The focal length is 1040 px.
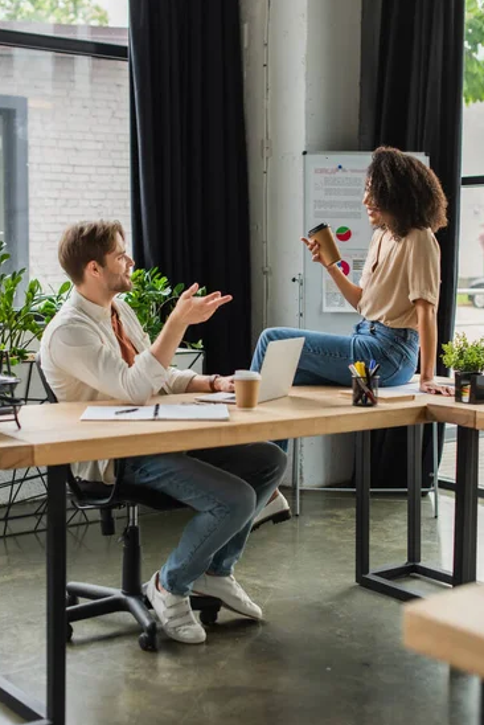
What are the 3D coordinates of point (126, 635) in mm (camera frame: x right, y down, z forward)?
(-351, 829, 3169)

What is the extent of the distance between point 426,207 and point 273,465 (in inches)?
41.5

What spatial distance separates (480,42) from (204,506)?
10.9 feet

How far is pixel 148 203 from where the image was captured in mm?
5192

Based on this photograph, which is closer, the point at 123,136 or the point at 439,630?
the point at 439,630

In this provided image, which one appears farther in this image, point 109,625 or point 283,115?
point 283,115

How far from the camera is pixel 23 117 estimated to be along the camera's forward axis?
5.16 m

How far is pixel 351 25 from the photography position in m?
5.39

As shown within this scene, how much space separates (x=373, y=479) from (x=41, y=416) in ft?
9.83

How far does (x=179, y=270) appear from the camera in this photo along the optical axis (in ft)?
17.4

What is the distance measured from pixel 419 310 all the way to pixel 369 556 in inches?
41.9

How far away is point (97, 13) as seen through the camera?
5310 millimetres

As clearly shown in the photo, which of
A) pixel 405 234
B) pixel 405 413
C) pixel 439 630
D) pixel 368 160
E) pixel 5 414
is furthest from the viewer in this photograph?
pixel 368 160

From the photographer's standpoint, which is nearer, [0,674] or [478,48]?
[0,674]

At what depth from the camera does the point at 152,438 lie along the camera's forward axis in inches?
96.1

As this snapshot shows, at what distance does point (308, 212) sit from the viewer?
17.0ft

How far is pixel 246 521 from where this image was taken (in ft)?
9.87

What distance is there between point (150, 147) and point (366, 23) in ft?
4.60

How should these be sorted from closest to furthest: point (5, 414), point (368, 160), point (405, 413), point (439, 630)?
point (439, 630), point (5, 414), point (405, 413), point (368, 160)

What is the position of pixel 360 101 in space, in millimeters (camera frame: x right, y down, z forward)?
(628, -1385, 5510)

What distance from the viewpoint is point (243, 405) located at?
2869mm

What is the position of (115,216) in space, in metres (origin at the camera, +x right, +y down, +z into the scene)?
(-0.67, -0.77, 5.49)

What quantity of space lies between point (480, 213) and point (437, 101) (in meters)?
0.63
